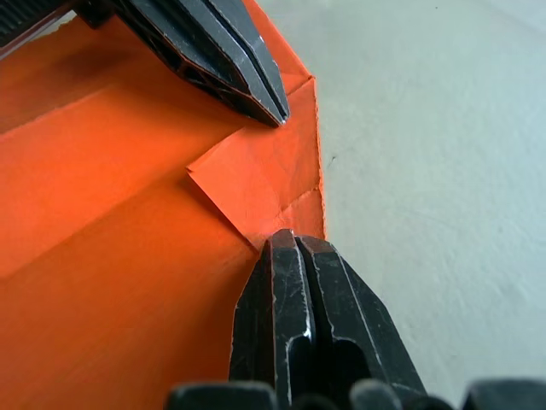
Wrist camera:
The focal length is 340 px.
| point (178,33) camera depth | 108 millimeters |
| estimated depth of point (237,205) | 109 millimeters |
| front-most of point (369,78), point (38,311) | Point (38,311) |
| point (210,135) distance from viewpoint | 122 millimeters |
